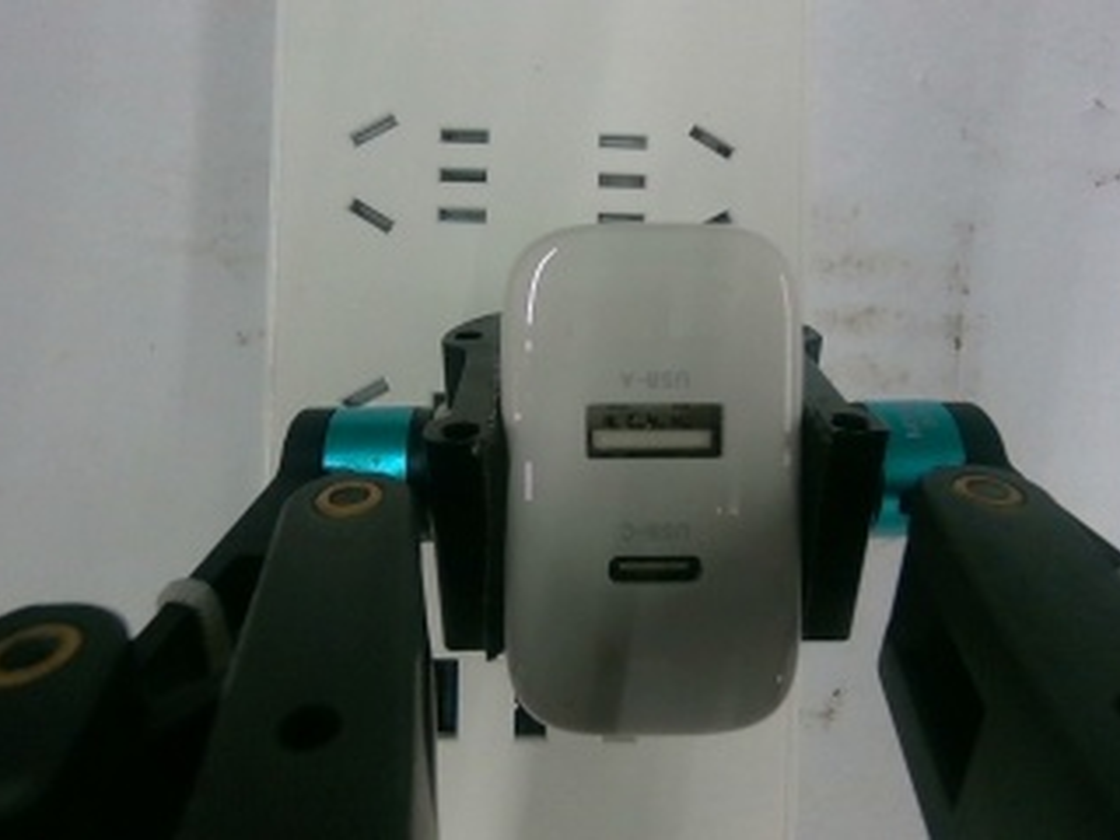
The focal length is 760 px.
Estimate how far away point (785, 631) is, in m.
0.092
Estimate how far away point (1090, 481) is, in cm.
15.4
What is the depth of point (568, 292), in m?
0.090
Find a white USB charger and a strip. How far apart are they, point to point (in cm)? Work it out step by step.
White USB charger: at (649, 526), depth ≈ 9.1 cm
Strip: at (540, 106), depth ≈ 12.1 cm
Difference in the image plane ≈ 6.4 cm
Depth difference = 12.1 - 9.1 = 3.0 cm
Straight-line distance = sqrt(difference in the image plane^2 + depth difference^2) = sqrt(6.4^2 + 3.0^2) = 7.1 cm
